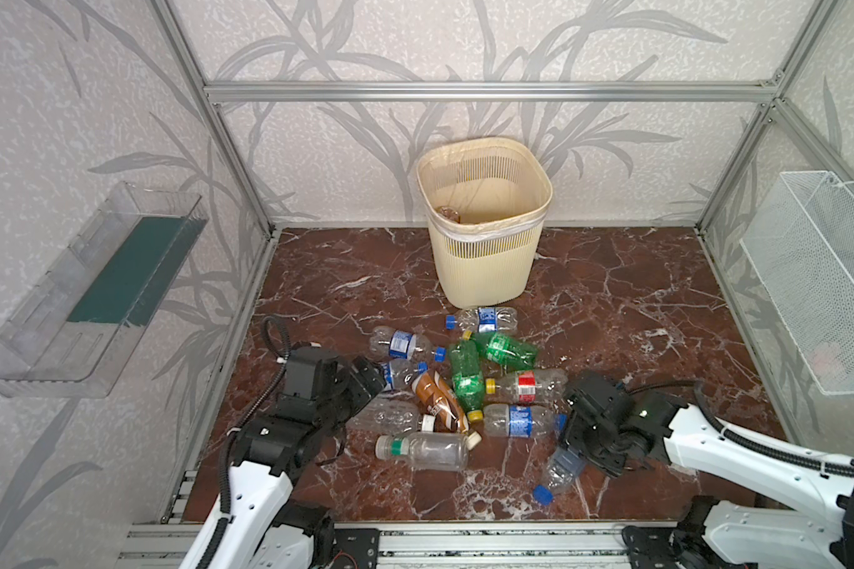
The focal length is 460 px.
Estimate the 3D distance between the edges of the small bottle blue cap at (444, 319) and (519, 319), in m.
0.165
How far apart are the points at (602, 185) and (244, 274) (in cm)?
95.6
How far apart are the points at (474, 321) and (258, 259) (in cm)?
63.1
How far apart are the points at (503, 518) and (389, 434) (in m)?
0.246
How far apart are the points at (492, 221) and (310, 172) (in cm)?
56.4
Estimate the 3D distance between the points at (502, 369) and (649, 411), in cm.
40.7
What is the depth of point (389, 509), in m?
0.799
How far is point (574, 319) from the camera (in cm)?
105.5
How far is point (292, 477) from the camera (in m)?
0.537
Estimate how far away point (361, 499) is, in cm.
80.8
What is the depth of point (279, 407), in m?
0.591
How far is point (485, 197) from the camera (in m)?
1.097
